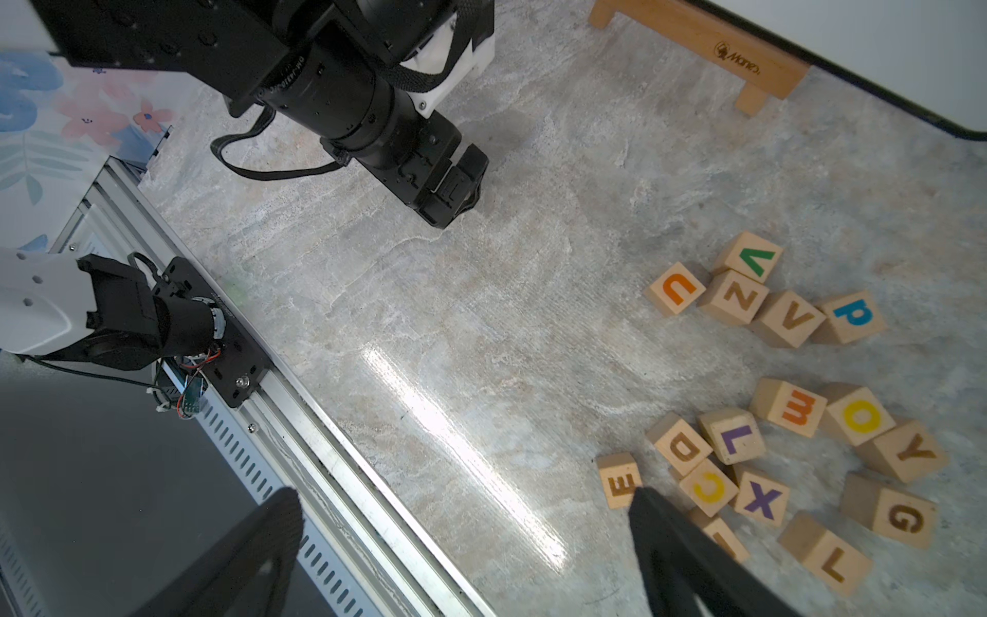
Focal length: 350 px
Relative to the jaws, the side-to-side position of the wooden stand at (772, 71) is 21.6 centimeters to the right.
For the jaws to point directly at the wooden stand at (772, 71), the camera frame direction is up.
Lining my fingers up with the block at (827, 556) takes a sideways move of 24.5 centimeters to the right.
For pointing at the block at (827, 556), the required shift in the wrist image is down.
